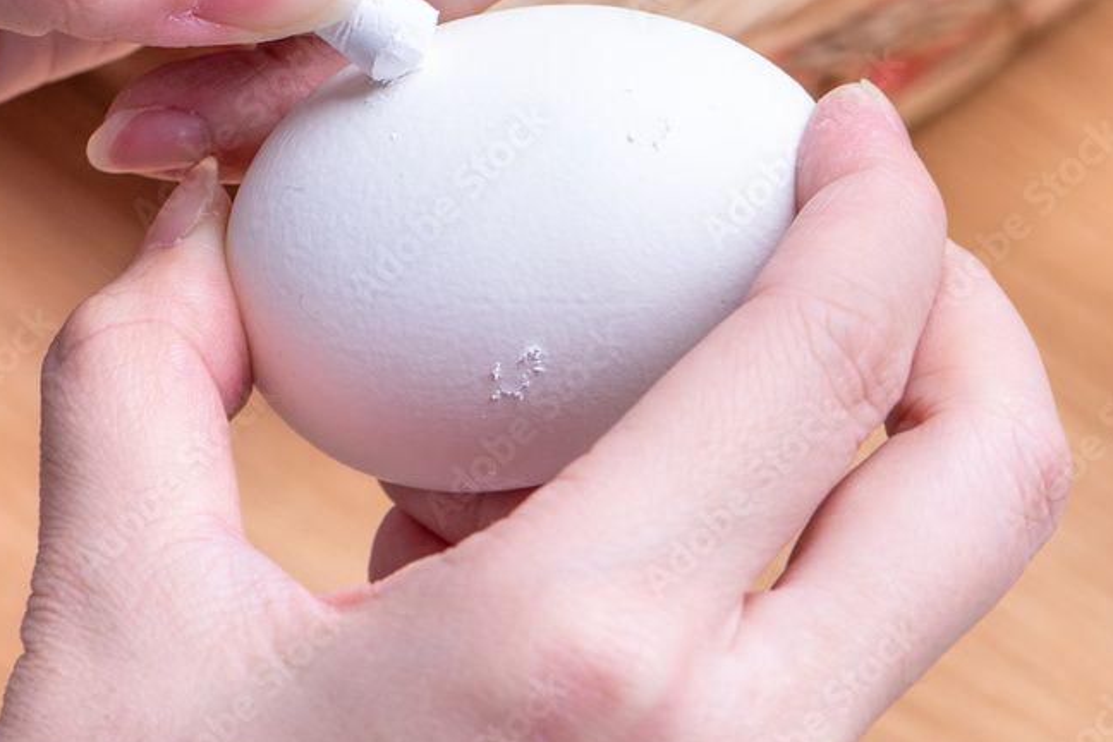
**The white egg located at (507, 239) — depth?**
24.5cm

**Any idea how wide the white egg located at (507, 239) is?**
3.6cm

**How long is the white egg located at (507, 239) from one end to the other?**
5.5cm

